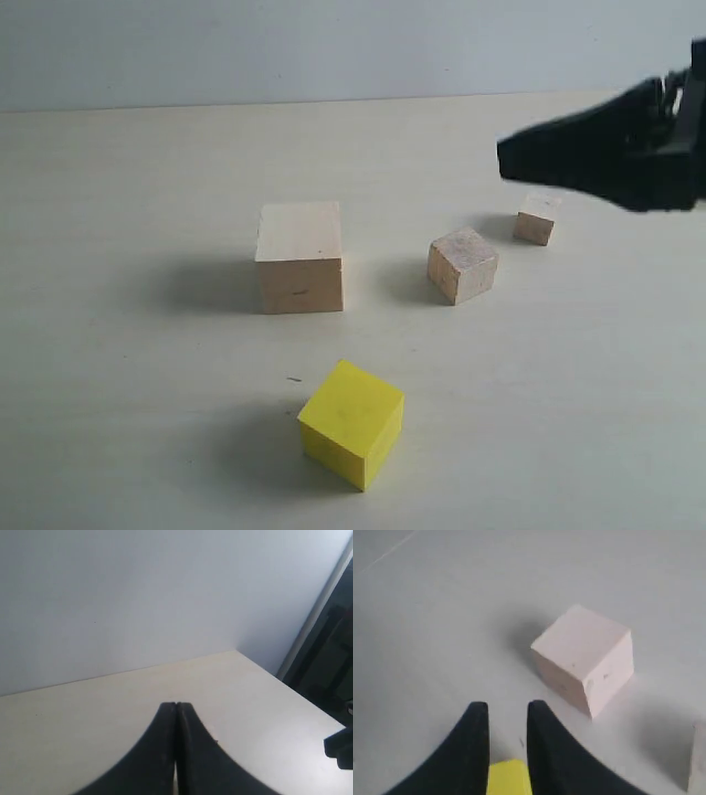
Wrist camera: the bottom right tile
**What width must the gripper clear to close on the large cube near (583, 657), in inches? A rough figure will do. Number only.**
4

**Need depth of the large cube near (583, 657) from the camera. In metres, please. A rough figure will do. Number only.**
0.37

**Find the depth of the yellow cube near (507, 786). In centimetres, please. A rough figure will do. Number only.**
32

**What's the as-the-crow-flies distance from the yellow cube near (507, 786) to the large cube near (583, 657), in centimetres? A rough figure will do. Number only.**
15

